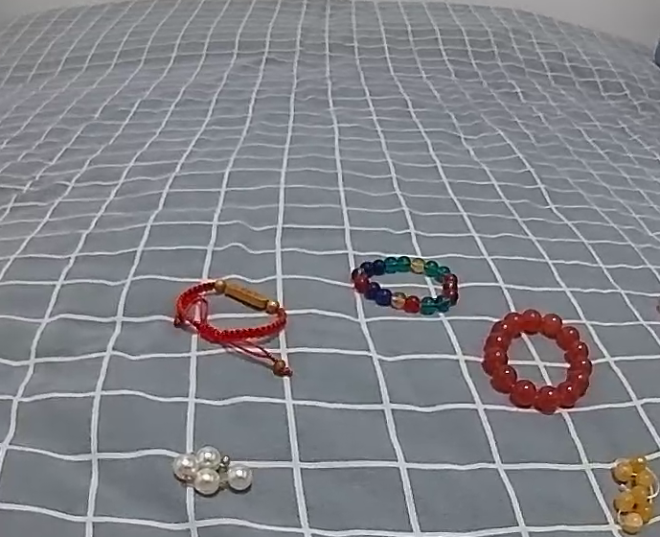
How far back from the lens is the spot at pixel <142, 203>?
478 mm.
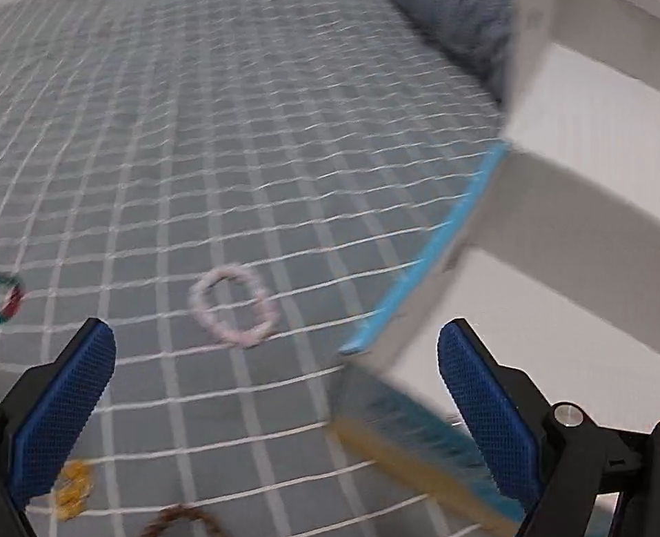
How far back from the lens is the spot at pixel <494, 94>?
651 mm.
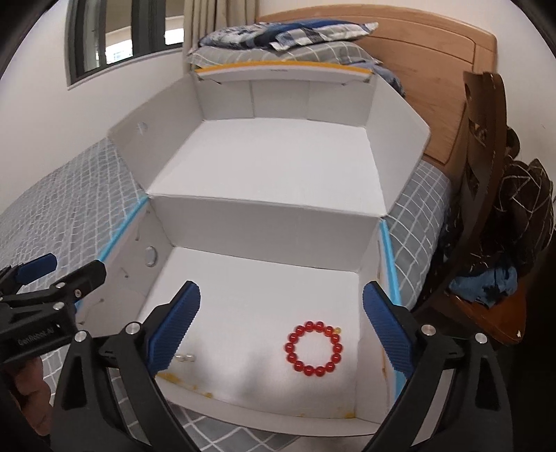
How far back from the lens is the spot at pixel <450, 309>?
417 mm.
